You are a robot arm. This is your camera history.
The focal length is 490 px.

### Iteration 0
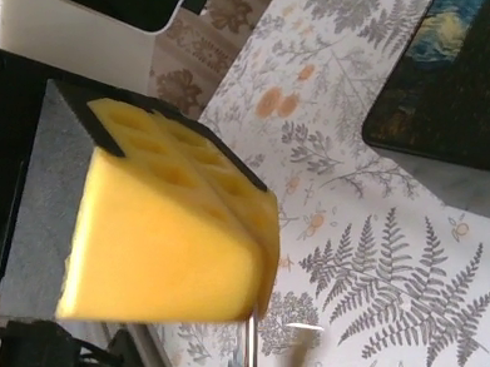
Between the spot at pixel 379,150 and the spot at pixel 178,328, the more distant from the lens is the spot at pixel 178,328.
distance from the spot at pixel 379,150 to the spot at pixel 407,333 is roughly twelve centimetres

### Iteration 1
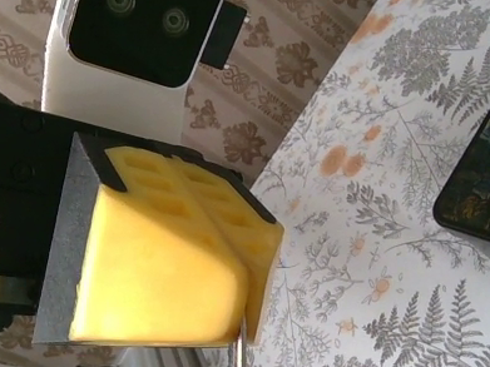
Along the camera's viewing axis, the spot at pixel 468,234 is twenty-five centimetres out.

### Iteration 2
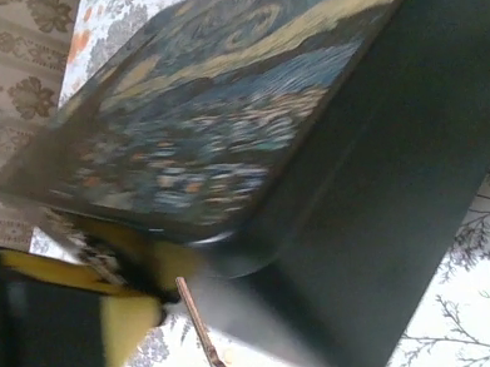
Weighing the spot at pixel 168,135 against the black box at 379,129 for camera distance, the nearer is the black box at 379,129.
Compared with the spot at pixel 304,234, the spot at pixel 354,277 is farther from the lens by two centimetres.

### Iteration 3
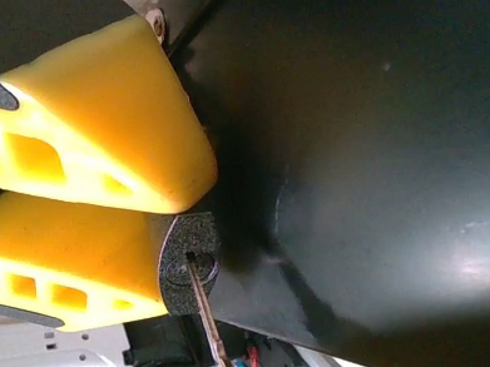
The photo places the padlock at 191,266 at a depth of ten centimetres.
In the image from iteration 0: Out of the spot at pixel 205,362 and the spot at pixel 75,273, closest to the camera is the spot at pixel 75,273.
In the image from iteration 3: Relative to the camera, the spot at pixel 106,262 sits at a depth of twelve centimetres.

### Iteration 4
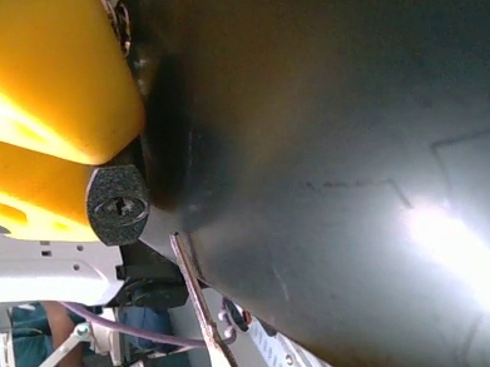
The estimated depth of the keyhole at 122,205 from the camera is ten centimetres.
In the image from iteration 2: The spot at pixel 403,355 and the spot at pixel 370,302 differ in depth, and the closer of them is the spot at pixel 370,302.
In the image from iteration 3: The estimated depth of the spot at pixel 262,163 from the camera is nine centimetres.
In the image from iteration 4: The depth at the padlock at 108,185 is nine centimetres.
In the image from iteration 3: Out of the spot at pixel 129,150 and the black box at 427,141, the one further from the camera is the spot at pixel 129,150.
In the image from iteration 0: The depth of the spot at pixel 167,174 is ten centimetres.
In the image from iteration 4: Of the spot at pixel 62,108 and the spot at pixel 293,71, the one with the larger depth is the spot at pixel 62,108.
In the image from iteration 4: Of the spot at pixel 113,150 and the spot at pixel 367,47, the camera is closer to the spot at pixel 367,47.
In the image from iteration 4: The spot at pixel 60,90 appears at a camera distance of eight centimetres.
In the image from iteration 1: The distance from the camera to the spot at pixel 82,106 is sixteen centimetres.
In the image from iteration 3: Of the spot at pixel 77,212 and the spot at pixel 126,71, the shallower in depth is the spot at pixel 126,71.
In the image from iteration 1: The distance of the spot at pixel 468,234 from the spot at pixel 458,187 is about three centimetres.
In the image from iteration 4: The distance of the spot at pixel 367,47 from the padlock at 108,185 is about six centimetres.
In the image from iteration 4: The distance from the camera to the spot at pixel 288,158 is six centimetres.
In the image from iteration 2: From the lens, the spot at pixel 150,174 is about fifteen centimetres away.
